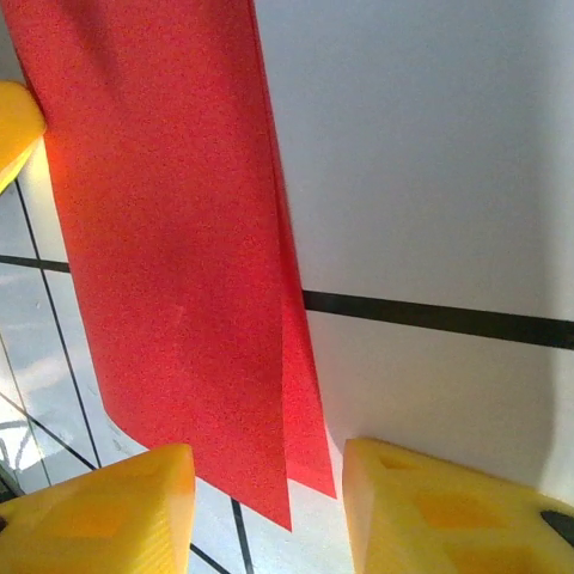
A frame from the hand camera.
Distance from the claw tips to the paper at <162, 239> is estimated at 6 centimeters.
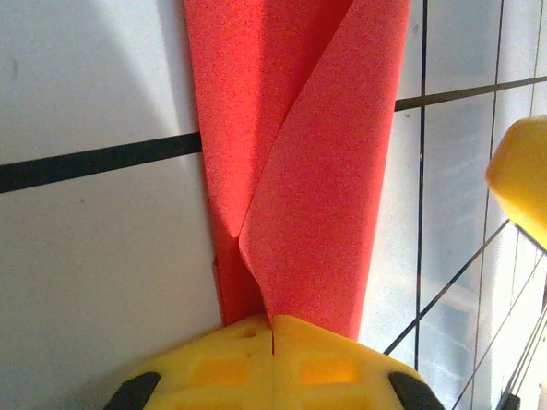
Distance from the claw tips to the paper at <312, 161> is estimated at 5 centimeters.
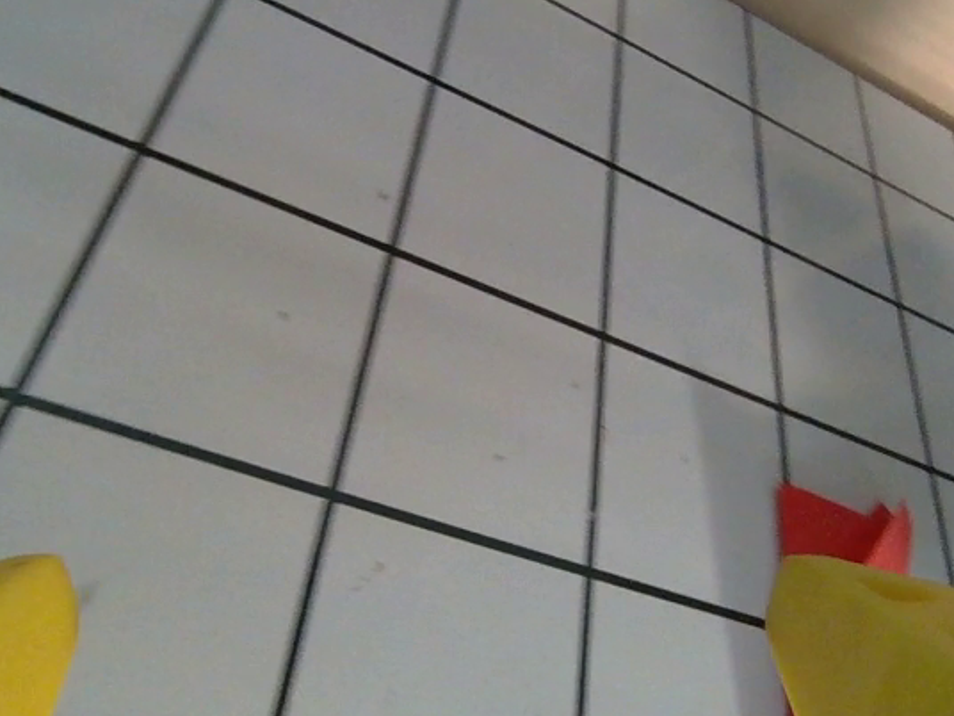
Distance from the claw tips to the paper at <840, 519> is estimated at 29 centimeters.
